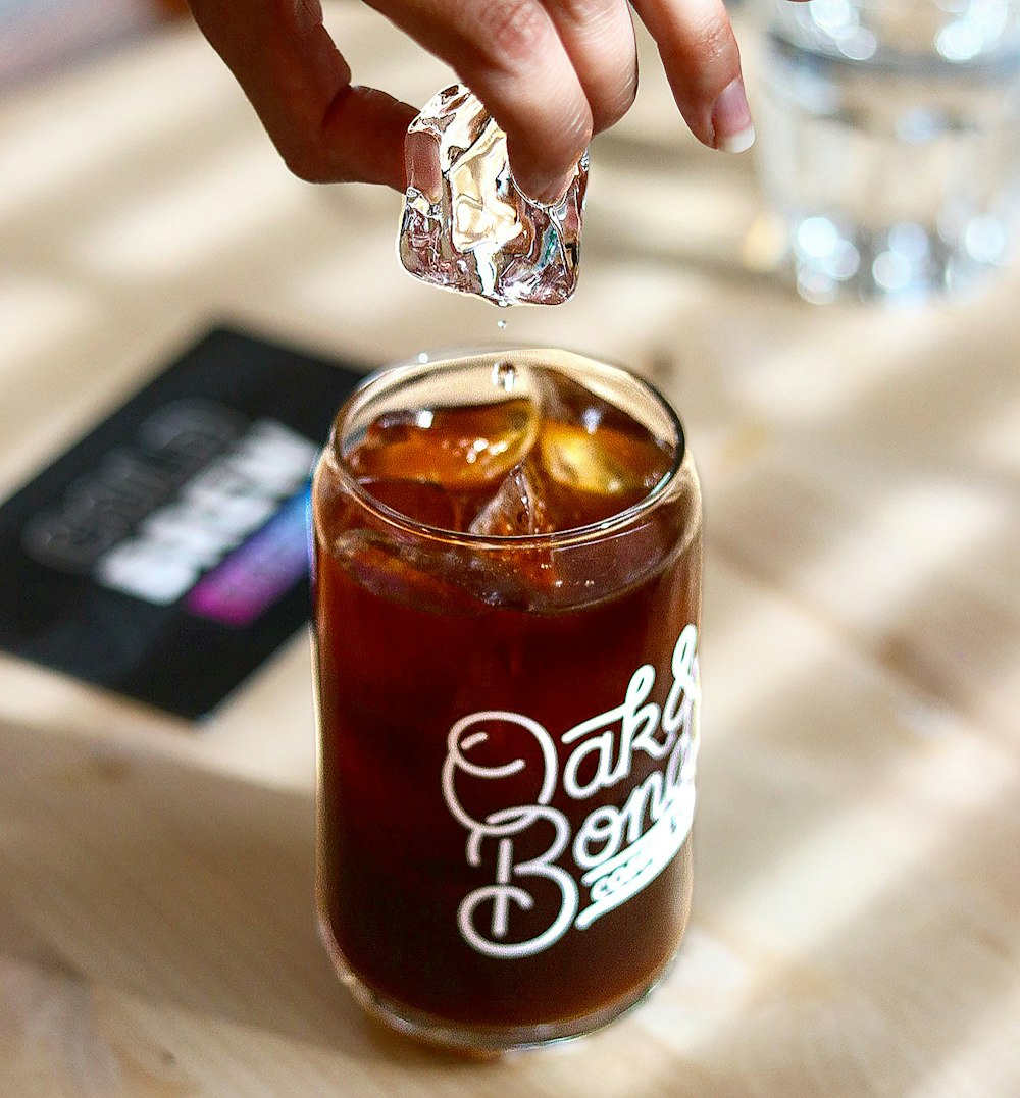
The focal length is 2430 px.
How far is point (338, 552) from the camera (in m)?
0.460
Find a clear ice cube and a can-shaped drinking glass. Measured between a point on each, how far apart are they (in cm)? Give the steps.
Clear ice cube: at (485, 212), depth: about 46.3 cm
Can-shaped drinking glass: at (505, 695), depth: about 44.9 cm
Offset in the image plane: about 9.1 cm
Depth offset = 46.3 - 44.9 = 1.4 cm
Total distance = sqrt(offset in the image plane^2 + depth offset^2) = sqrt(9.1^2 + 1.4^2) = 9.2 cm
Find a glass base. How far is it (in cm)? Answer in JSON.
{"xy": [477, 1035], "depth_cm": 48.8}
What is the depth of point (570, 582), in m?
0.448
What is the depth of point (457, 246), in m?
0.467
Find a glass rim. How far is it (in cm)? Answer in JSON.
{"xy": [489, 539], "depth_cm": 43.8}
